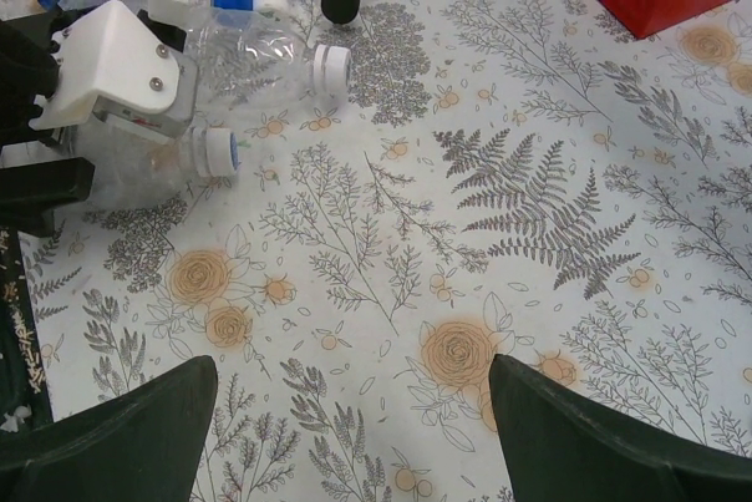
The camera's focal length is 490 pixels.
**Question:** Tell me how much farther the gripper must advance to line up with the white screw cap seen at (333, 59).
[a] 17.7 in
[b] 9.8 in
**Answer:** [b] 9.8 in

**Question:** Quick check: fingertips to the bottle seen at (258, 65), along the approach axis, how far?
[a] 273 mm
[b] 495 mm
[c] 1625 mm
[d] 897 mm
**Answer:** [a] 273 mm

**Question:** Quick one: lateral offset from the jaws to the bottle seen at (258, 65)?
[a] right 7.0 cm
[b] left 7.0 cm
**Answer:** [b] left 7.0 cm

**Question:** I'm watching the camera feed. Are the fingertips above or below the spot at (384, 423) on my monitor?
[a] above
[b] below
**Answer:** [a] above

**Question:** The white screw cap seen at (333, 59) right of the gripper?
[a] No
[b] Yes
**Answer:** [a] No

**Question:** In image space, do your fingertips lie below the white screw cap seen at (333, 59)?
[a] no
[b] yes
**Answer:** [b] yes

